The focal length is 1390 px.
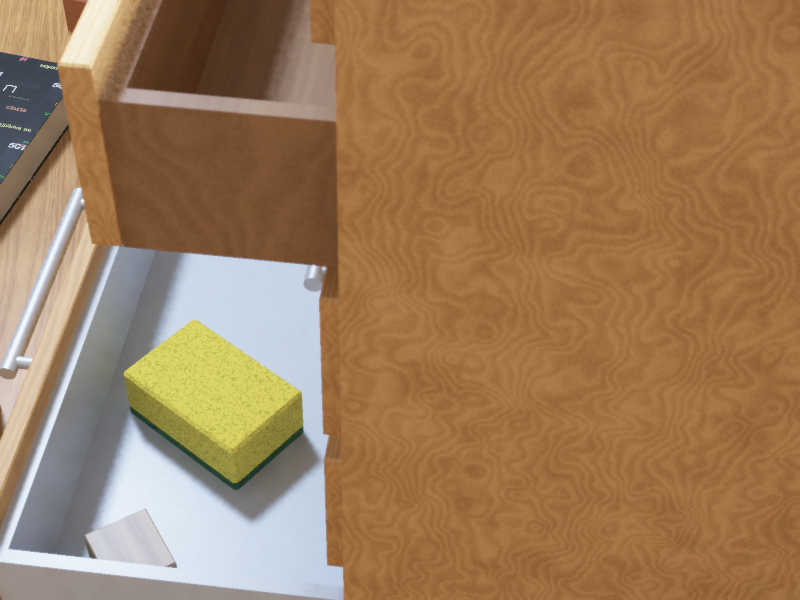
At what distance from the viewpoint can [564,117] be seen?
44.6cm

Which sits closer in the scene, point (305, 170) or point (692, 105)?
point (692, 105)

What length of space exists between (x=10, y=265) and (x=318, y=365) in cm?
25.1

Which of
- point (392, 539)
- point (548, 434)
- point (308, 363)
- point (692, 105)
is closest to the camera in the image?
point (692, 105)

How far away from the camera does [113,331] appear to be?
0.902m

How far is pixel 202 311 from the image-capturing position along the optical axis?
95.2cm

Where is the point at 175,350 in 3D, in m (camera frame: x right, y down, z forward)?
(-0.141, 0.032, 0.875)

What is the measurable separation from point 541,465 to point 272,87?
0.202 meters

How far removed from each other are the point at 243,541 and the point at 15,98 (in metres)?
0.448

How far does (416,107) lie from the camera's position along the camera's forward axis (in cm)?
45.0

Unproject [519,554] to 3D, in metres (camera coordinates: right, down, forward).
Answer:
(0.054, 0.115, 0.628)

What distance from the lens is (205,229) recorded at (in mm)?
535

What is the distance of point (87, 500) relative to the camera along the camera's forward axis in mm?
843

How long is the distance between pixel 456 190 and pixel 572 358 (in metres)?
0.093

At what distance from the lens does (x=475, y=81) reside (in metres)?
0.440

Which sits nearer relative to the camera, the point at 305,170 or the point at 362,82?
the point at 362,82

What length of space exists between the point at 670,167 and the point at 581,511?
19.6 centimetres

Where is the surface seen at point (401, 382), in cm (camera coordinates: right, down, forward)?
(0.1, 3.3, 55.1)

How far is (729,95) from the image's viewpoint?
43.3cm

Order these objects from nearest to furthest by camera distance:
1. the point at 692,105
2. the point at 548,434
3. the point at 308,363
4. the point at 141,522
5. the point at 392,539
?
1. the point at 692,105
2. the point at 548,434
3. the point at 392,539
4. the point at 141,522
5. the point at 308,363

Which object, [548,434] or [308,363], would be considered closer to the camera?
[548,434]

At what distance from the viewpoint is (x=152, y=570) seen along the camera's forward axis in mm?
729

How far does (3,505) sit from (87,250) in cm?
18.7
